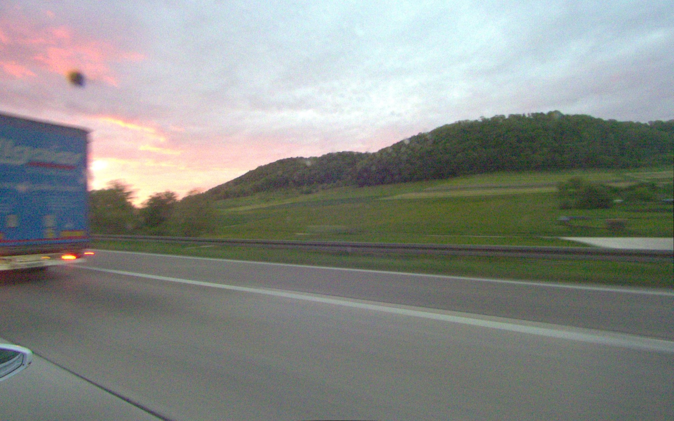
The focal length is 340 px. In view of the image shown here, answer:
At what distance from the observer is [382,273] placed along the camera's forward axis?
9558 millimetres

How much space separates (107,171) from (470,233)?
7434 centimetres

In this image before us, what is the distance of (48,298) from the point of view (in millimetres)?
6650

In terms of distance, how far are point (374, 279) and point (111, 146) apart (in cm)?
783

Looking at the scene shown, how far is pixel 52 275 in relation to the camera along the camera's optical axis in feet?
31.1

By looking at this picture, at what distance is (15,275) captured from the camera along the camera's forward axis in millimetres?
9499

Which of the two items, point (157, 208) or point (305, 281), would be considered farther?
point (157, 208)

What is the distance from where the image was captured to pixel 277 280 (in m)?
8.39

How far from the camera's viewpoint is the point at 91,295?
6.85 metres

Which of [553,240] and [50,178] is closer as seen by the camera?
[50,178]

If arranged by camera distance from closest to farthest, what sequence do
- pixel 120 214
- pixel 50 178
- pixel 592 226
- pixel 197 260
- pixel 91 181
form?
pixel 50 178
pixel 91 181
pixel 197 260
pixel 120 214
pixel 592 226

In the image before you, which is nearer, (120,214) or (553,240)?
(120,214)

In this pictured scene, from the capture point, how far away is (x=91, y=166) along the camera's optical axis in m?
8.84

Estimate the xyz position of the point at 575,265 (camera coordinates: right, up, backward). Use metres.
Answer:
(6.18, -1.21, -8.93)

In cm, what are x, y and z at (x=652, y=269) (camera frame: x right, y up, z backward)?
(748, -120, -819)

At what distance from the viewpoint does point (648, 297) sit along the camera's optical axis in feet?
21.5

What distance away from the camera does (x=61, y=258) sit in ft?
27.8

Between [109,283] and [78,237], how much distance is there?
140 inches

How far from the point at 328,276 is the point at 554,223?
268ft

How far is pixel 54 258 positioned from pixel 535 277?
38.8ft

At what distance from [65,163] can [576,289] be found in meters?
11.9

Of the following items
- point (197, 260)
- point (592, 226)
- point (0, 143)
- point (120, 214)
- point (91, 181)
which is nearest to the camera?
point (0, 143)

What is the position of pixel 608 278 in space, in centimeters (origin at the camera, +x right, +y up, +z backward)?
(636, -138, -807)
